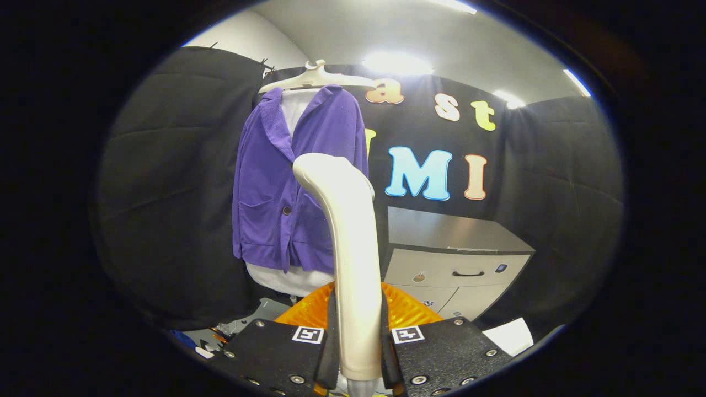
> If you measured from the camera, would the spot at (492, 272) or the spot at (373, 302) be closer? Tell me briefly.
The spot at (373, 302).
> So how far away from us is the spot at (318, 111) in this picture (cm)? Answer in a sentence.
It's 37.7 cm away.
> What's the z-distance of the jacket at pixel (275, 239) from the camera (cm)? Tell me briefly.
About 42.3 cm from the camera.
> how far is the spot at (491, 233) from the jacket at pixel (275, 239) in real life
(in cm) Tell me briefly.
Roughly 66.5 cm.
